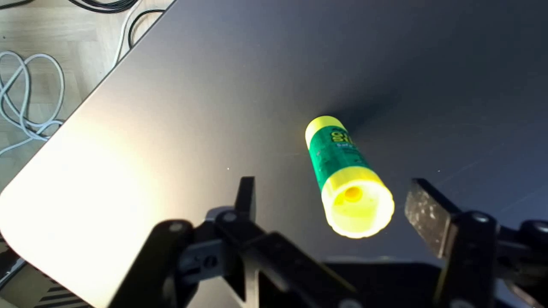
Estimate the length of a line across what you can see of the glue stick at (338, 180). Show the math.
Actual size ≈ 2.8 cm
Edges: (321, 193), (366, 161)
Size in pixels = √((366 - 321)² + (193 - 161)²) = 55 px
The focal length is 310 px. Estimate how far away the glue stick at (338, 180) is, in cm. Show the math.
Distance = focal length × actual size / size in pixels = 310 × 2.8 / 55 = 15.8 cm
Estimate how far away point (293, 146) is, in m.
0.256
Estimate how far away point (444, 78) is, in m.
0.236
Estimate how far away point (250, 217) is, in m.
0.126
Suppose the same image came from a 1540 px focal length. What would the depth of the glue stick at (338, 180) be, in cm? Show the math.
Distance = focal length × actual size / size in pixels = 1540 × 2.8 / 55 = 78.4 cm
